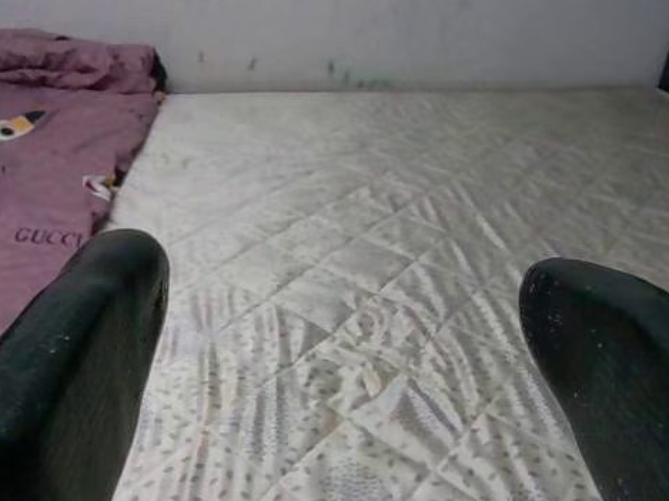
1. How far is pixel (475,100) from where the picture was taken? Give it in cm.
132.2 centimeters.
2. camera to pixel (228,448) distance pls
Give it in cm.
52.1 centimeters.
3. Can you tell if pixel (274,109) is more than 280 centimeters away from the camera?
Nope.
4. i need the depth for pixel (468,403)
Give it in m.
0.574 meters.
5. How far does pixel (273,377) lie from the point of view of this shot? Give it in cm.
59.5 centimeters.
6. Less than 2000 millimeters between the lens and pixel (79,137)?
Yep.
